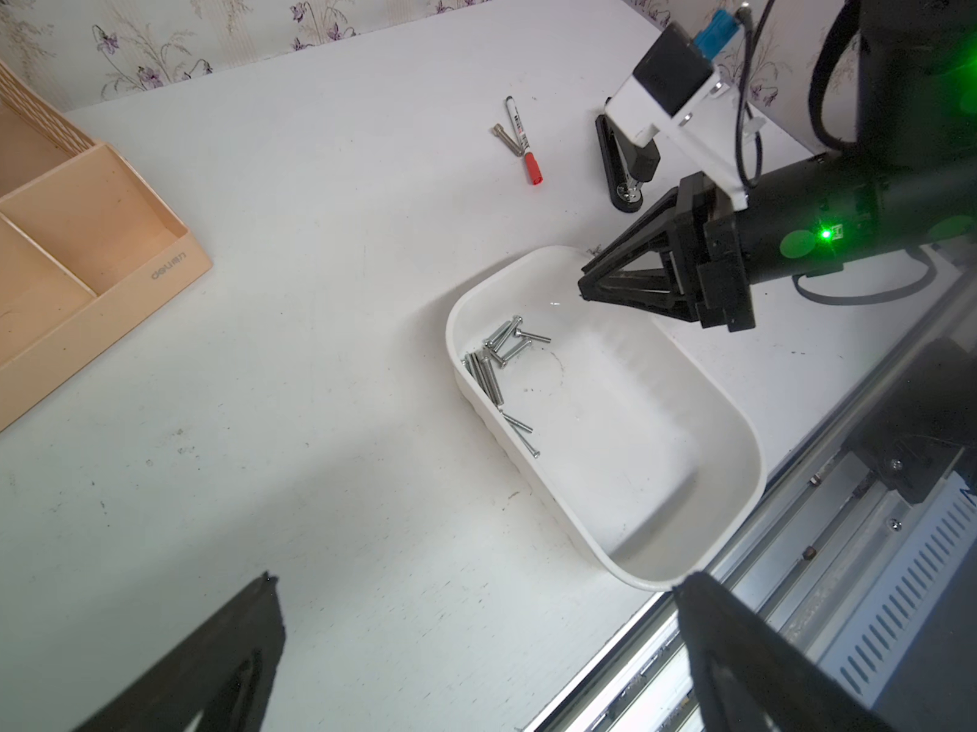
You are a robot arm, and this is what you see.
Query: The storage box near (x=49, y=250): lateral and vertical shift needed to align the TCP? Reply in plain English.
Result: Centering the claw on the storage box near (x=49, y=250) means moving it 34 centimeters left and 2 centimeters up.
Query: How far does the arm still need to advance before the fingertips are even with the storage box near (x=49, y=250)? Reply in plain English.
Result: Measured along the approach axis, the fingertips are short of the storage box near (x=49, y=250) by 26 centimeters.
